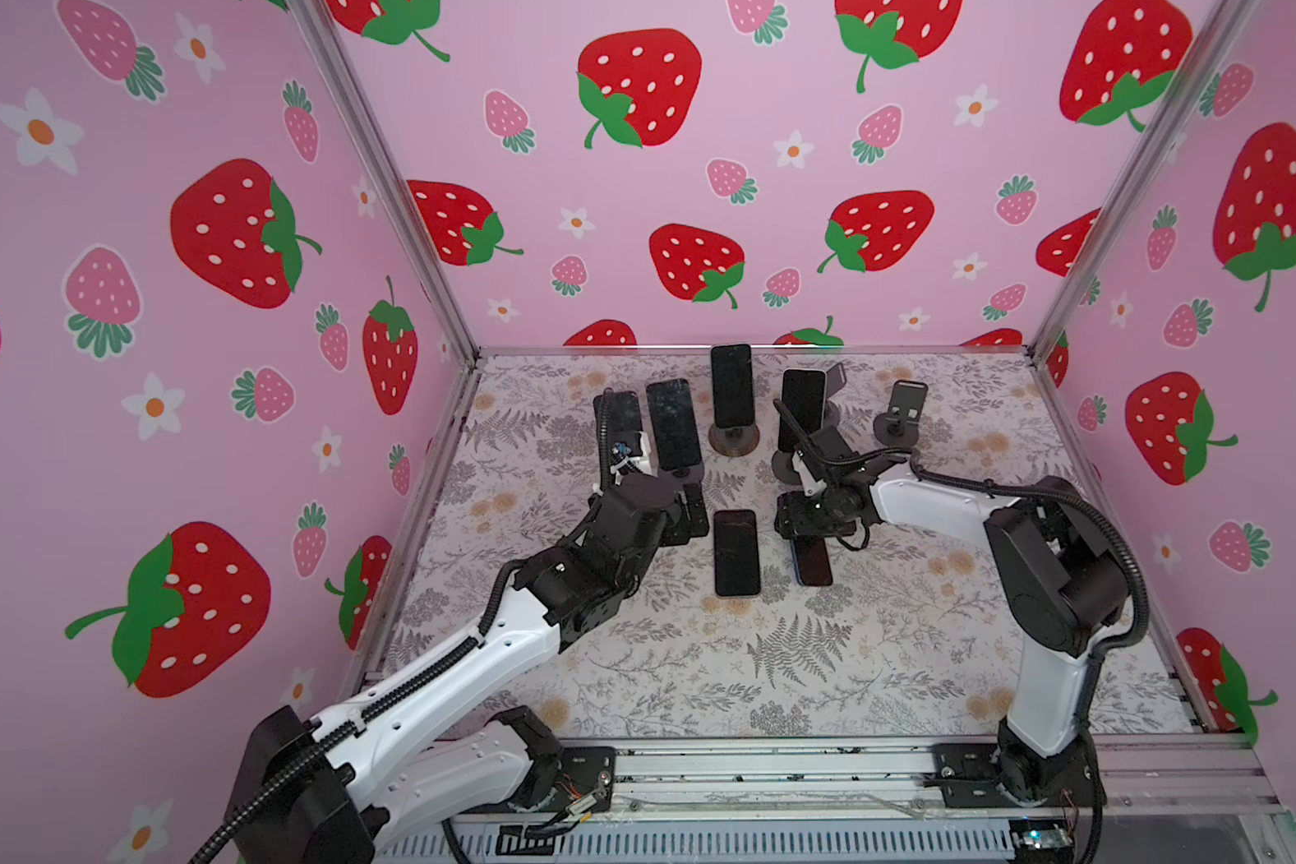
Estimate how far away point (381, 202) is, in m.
0.964
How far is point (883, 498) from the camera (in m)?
0.683
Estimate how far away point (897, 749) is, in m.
0.785
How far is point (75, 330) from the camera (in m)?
0.512
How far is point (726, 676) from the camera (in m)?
0.839
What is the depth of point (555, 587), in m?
0.551
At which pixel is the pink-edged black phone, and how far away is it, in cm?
(737, 560), 93.6 cm
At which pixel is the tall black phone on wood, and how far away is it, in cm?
(733, 393), 100.8 cm
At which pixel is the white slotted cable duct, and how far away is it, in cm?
(988, 843), 71.7 cm
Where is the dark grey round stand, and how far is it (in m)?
(898, 426), 1.095 m
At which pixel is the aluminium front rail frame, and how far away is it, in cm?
(913, 778), 77.0 cm
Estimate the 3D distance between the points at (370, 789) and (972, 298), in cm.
115.9
